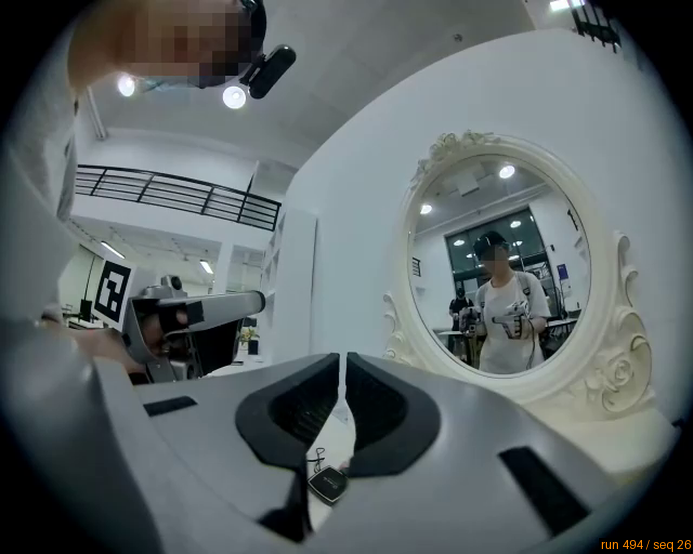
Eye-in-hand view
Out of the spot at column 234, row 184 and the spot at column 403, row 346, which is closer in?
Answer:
spot at column 403, row 346
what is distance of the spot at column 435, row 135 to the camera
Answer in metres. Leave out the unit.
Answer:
0.43
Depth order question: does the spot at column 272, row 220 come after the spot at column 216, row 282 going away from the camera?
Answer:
Yes.
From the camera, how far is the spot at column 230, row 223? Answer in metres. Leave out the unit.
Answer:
2.70
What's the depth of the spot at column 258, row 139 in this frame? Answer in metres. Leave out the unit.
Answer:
3.17
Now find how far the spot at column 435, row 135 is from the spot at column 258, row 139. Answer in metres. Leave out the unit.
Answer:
4.79
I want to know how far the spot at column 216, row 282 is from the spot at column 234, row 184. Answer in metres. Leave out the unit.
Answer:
2.53
